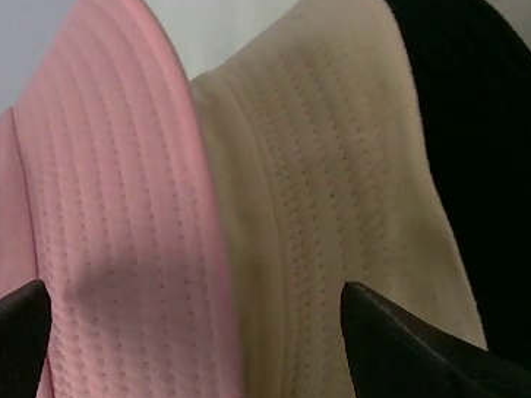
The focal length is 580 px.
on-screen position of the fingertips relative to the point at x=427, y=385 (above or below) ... above
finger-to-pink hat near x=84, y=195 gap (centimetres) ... 4
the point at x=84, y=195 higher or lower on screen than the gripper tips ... higher
